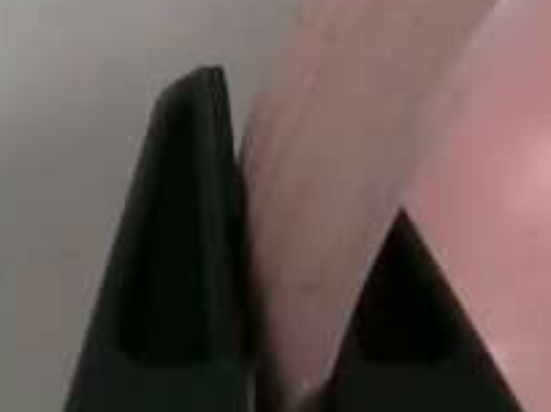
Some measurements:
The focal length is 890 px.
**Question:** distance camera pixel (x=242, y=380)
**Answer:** 7.5 centimeters

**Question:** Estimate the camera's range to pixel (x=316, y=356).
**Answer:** 7.6 centimeters

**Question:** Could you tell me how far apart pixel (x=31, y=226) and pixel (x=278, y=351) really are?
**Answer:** 12.7 centimeters

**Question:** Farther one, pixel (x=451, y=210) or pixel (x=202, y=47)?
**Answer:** pixel (x=202, y=47)

